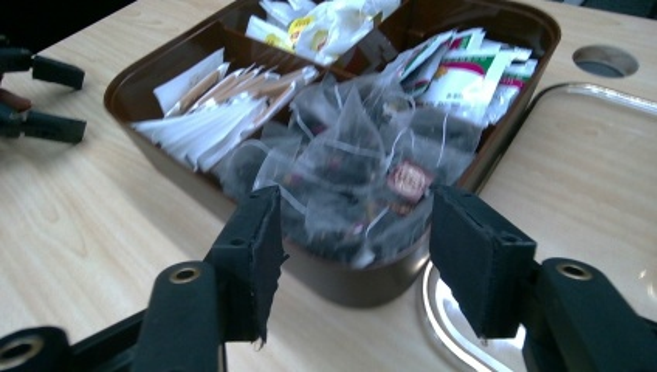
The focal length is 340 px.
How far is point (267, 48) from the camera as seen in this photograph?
27.7 cm

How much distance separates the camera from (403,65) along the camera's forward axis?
247 millimetres

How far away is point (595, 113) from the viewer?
26.2 cm

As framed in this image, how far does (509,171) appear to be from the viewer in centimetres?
24.1

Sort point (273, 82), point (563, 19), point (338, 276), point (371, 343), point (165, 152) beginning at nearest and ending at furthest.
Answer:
1. point (338, 276)
2. point (371, 343)
3. point (165, 152)
4. point (273, 82)
5. point (563, 19)

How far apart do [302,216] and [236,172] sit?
5.0 cm

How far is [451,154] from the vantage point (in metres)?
0.188

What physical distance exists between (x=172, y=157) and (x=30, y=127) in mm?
173

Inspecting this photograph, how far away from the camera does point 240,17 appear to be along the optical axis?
0.310m

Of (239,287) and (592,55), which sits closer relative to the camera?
(239,287)

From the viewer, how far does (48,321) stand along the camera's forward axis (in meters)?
0.211

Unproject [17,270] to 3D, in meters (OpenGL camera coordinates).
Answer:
(-0.218, -0.060, -0.236)

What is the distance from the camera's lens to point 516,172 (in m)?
0.239

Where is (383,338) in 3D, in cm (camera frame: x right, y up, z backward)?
(3.1, -8.4, -18.5)

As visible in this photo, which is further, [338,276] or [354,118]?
[354,118]

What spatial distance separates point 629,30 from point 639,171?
0.597ft

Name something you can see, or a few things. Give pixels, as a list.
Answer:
- mesh tea bags (347, 155)

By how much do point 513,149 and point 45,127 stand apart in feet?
1.244
